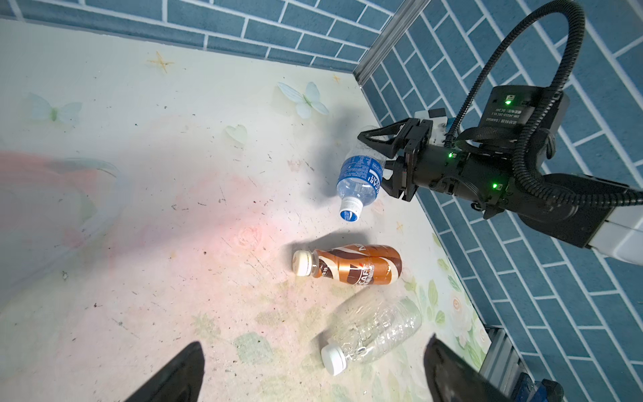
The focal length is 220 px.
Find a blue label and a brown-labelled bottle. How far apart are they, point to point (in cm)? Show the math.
Blue label: at (360, 174), depth ≈ 32.4 cm
Brown-labelled bottle: at (351, 266), depth ≈ 31.8 cm
Gap across the image ≈ 12.4 cm
Depth gap = 32.4 − 31.8 = 0.6 cm
Straight-line distance = √(gap across the image² + depth gap²) = √(12.4² + 0.6²) = 12.4 cm
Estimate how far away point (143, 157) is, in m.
0.274
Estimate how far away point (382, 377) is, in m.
0.341
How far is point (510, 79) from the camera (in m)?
0.439
